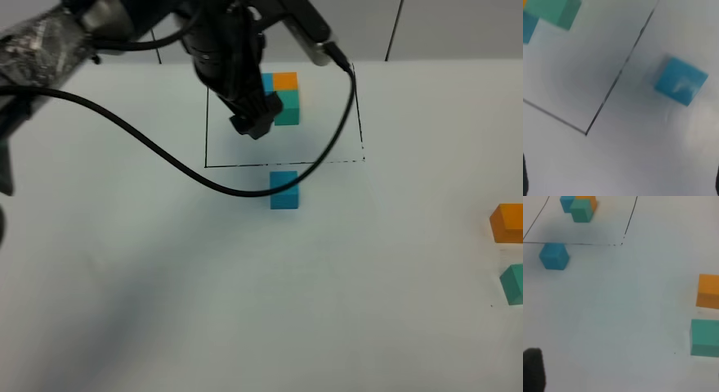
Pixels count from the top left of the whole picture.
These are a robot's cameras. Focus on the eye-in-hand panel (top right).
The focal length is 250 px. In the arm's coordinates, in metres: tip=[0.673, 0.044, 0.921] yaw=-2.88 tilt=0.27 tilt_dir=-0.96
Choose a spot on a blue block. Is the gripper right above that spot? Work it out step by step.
Blue block: pixel (681, 81)
Spot straight below the gripper: (633, 102)
Error right in the image ≈ 0.049 m
Error up in the image ≈ 0.028 m
Image right, in the arm's axes = (cos(yaw), sin(yaw)) = (cos(-2.88), sin(-2.88)) = (-0.966, -0.259)
Image up, in the arm's axes = (-sin(yaw), cos(yaw)) = (0.259, -0.966)
Move = error right × image right + error up × image up = 0.049 × (-0.966, -0.259) + 0.028 × (0.259, -0.966) = (-0.040, -0.040) m
Target = tip + move = (0.673, 0.044) + (-0.040, -0.040) = (0.633, 0.004) m
Distance to move = √((-0.040)² + (-0.040)²) = 0.057 m
Lined up (within 0.02 m)? 0.057 ≥ 0.02, so no
